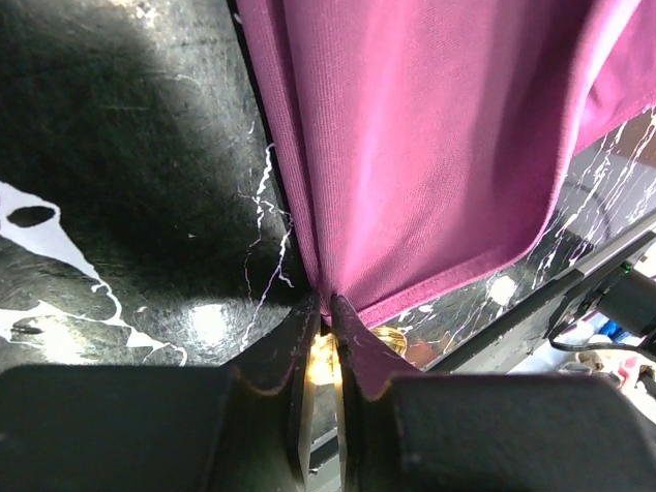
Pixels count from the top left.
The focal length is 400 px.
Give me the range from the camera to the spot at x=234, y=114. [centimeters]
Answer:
about 9.1 cm
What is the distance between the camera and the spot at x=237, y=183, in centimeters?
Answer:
about 10.3 cm
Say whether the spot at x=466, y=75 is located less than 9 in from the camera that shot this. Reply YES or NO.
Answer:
YES
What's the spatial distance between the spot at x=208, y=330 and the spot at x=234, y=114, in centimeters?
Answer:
about 6.9 cm
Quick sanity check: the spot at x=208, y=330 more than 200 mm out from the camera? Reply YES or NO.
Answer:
NO
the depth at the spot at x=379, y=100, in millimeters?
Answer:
about 111 mm
